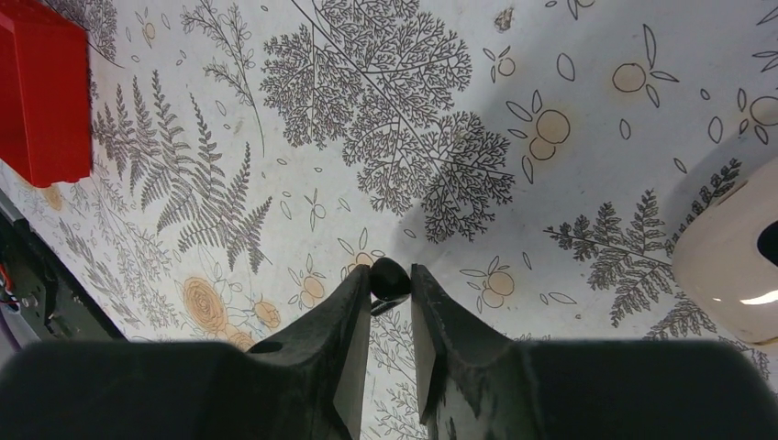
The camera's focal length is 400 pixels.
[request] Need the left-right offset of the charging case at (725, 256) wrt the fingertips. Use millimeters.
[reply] 84 millimeters to the right
